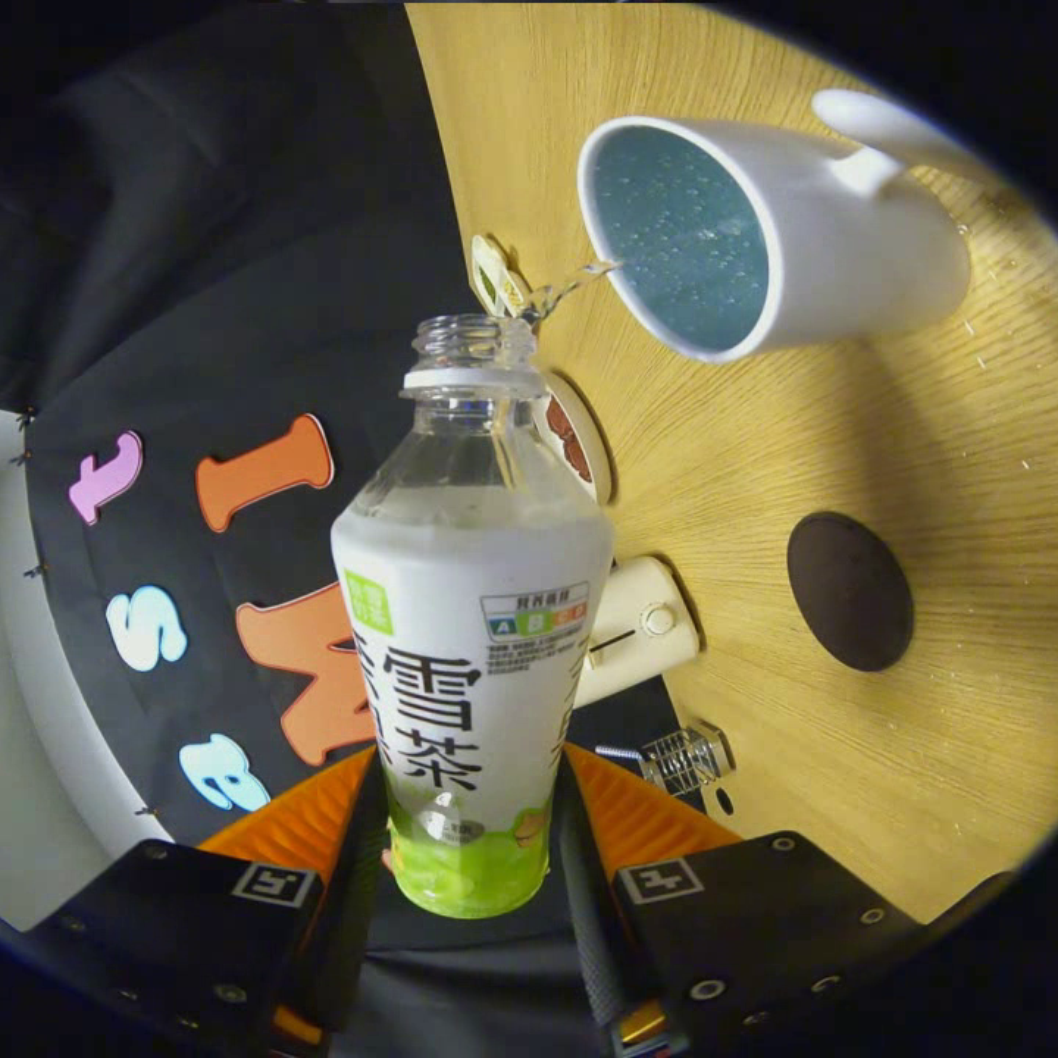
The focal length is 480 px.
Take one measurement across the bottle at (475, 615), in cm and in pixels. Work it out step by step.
Actual size ~ 5.0 cm
Endpoints: (354, 638), (600, 592)
Apparent size = sqrt((600 - 354)**2 + (638 - 592)**2) = 250 px
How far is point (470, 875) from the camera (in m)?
0.111
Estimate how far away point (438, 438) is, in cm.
9.1
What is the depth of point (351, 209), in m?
0.813
